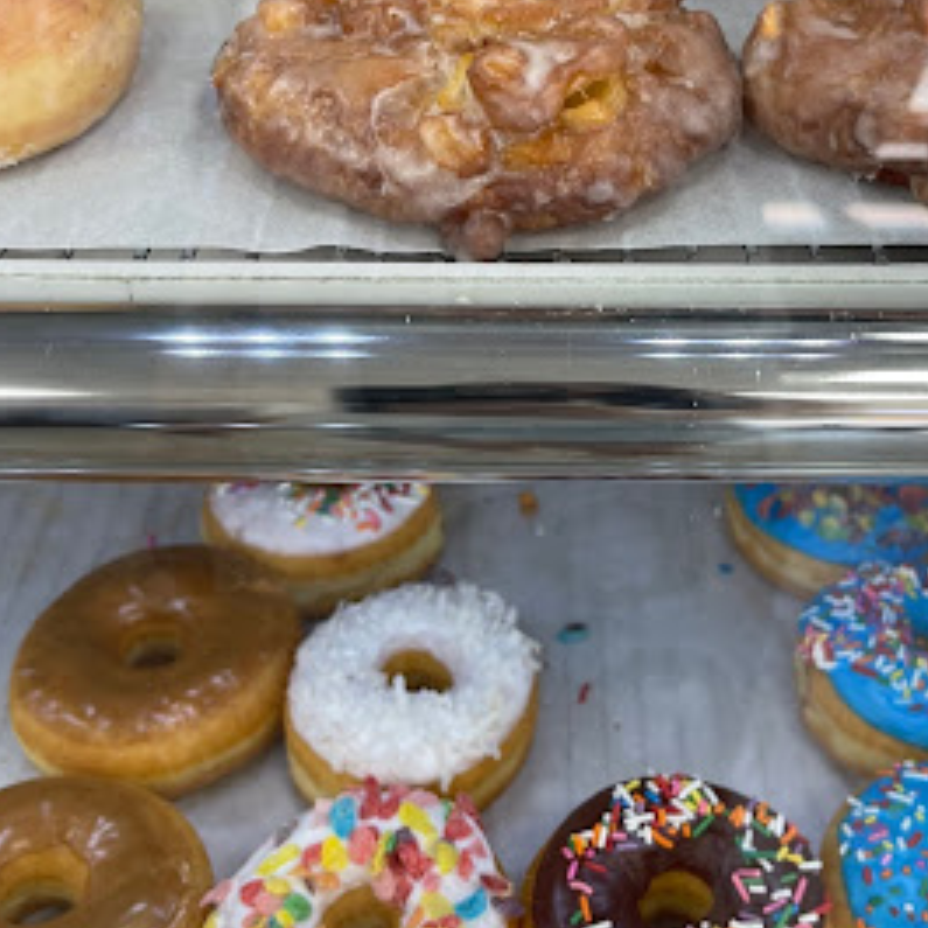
### what is distance of the white frosted donut at pixel <414, 695> to the camera
(in millimeters) Digits only.
718

### From this vantage point, how far off is pixel <159, 390> in millimeters? Digits only.
509

### Out of the plain glazed pastry at pixel <481, 78> and pixel <236, 604>, which one is the farther away?
pixel <236, 604>

### Distance, the white frosted donut at pixel <414, 695> to pixel <208, 513> in millimeters? Digits only.
119

### distance camera pixel <208, 513>
(in millimeters) Digits only.
796

### Work out how far pixel <393, 646> is from the camera's viewpoint. (in millimeters) Digits only.
736

